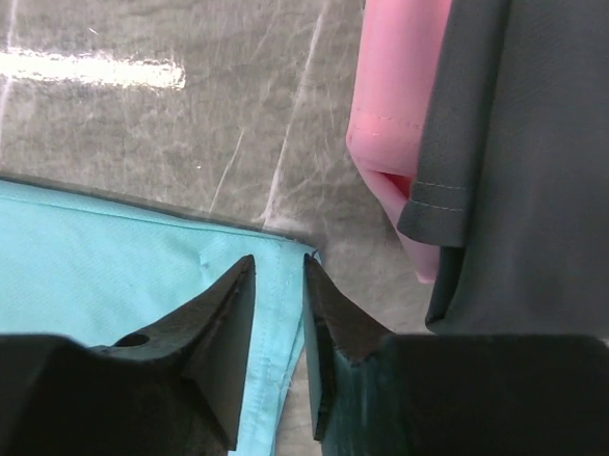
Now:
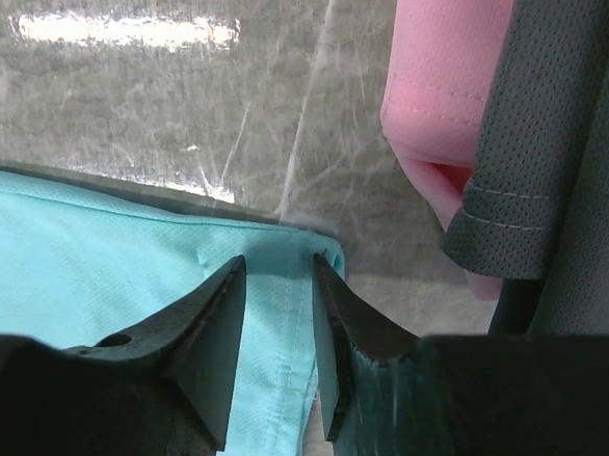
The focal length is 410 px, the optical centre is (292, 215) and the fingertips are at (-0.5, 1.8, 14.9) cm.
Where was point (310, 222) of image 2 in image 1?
[289, 225]
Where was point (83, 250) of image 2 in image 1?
[91, 255]
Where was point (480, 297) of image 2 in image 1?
[422, 277]
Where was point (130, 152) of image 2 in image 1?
[140, 166]
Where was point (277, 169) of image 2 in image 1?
[264, 181]
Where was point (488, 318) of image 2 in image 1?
[429, 299]
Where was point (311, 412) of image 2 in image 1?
[285, 401]
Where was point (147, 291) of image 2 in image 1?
[146, 293]
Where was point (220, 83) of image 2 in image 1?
[222, 112]
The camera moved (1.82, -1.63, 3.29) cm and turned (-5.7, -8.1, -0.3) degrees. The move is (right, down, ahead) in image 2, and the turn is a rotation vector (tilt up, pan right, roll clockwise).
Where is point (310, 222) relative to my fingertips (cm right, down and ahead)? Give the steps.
Same point in image 1: (289, 225)
Lens distortion: small
Corrected for the turn = (289, 225) rotated by (5.7, 8.1, 0.3) degrees = (347, 184)
Parallax in y = 184 - 222 = -38 px
Pixels from centre = 184 - 215 = -31 px
Depth = (focal length · move down - pixels from centre · move ahead) / parallax = (410 · (-1.63) - (-31) · 3.29) / (-38) = (-668.3 - (-101.99)) / (-38) = -566.31 / (-38) = 14.9 cm
Right of the camera = (x - centre x) · depth / focal length = (310 - 292) · 14.9 / 410 = 0.7 cm
Down from the camera = (y - centre y) · depth / focal length = (222 - 215) · 14.9 / 410 = 0.3 cm
Offset = (right, down, depth) - fingertips = (0.7, 0.3, 14.9) - (-0.5, 1.8, 14.9) = (1.2, -1.5, 0.0) cm
Would closing now pinch that exact spot? maybe
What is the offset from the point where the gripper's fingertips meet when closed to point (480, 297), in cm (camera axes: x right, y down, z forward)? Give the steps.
Same point in image 1: (422, 277)
Lens distortion: small
Corrected for the turn = (422, 277) rotated by (5.7, 8.1, 0.3) degrees = (487, 239)
Parallax in y = 239 - 297 = -58 px
Pixels from centre = 239 - 215 = 24 px
Depth = (focal length · move down - pixels from centre · move ahead) / parallax = (410 · (-1.63) - 24 · 3.29) / (-58) = (-668.3 - 78.96) / (-58) = -747.26 / (-58) = 12.9 cm
Right of the camera = (x - centre x) · depth / focal length = (480 - 292) · 12.9 / 410 = 5.9 cm
Down from the camera = (y - centre y) · depth / focal length = (297 - 215) · 12.9 / 410 = 2.6 cm
Offset = (right, down, depth) - fingertips = (5.9, 2.6, 12.9) - (-0.5, 1.8, 14.9) = (6.4, 0.8, -2.0) cm
Would closing now pinch that exact spot? no
